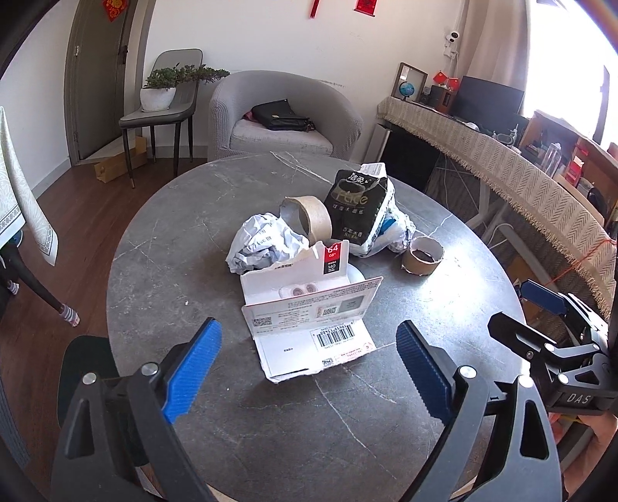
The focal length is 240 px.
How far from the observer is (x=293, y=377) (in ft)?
0.42

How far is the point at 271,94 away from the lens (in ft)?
3.93

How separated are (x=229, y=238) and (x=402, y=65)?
5.981 feet

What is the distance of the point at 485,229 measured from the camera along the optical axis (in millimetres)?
1003

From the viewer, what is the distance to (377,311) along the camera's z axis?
0.18m

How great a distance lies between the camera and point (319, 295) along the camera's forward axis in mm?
118

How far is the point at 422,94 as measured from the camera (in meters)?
1.32

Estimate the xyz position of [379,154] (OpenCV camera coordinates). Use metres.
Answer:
(0.492, -0.684, 1.444)

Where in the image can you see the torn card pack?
(309, 321)

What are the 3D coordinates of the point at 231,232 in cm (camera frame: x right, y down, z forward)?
(-6.9, -2.2, 21.0)

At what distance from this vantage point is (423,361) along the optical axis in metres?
0.08

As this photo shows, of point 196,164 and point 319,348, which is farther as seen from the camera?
point 196,164

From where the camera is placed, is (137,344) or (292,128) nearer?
(137,344)

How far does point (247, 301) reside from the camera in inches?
6.24

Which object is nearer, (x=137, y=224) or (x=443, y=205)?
(x=137, y=224)

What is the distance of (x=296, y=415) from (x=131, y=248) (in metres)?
0.18

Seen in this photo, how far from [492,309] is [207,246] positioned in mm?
306

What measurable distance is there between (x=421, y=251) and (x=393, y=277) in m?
0.07
